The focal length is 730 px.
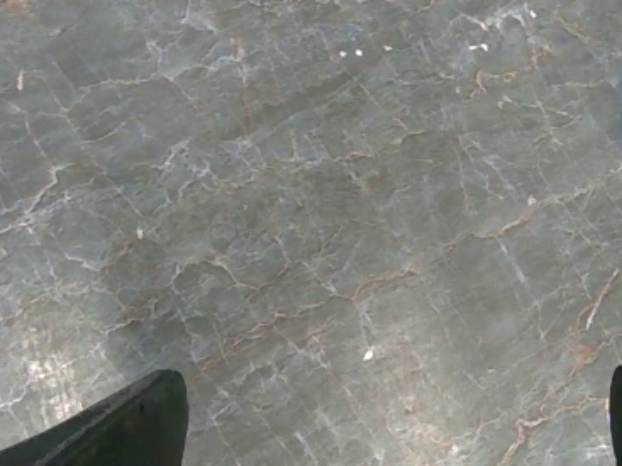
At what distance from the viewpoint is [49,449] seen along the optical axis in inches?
4.08

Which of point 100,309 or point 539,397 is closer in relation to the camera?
point 100,309

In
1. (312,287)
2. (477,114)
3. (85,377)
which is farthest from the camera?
(477,114)

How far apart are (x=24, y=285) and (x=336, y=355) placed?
124mm

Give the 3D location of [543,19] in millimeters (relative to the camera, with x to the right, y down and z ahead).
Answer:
(111, -102, 348)

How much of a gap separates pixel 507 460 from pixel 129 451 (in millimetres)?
243

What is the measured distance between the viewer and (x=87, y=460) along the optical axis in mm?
104

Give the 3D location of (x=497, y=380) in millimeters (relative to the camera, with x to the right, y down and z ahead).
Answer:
(85, 67, 324)

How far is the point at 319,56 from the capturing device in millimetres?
325

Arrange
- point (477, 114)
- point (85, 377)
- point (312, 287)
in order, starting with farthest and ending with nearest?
point (477, 114) > point (312, 287) > point (85, 377)

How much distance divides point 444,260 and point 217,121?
11.4 cm

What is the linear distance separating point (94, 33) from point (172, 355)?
0.131 m

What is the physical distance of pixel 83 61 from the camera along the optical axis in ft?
1.005

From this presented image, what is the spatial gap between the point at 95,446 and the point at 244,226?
0.677 feet

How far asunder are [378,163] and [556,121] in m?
0.092

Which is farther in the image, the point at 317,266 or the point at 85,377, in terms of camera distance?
the point at 317,266

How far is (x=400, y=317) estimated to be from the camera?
1.045 feet

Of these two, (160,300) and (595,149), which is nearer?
(160,300)

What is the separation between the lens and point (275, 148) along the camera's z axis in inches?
12.46

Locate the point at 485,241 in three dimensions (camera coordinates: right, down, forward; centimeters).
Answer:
(8.0, 0.4, 33.0)

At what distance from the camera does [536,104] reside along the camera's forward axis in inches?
13.48

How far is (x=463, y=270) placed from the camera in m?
0.326

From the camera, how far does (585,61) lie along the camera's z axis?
350 mm
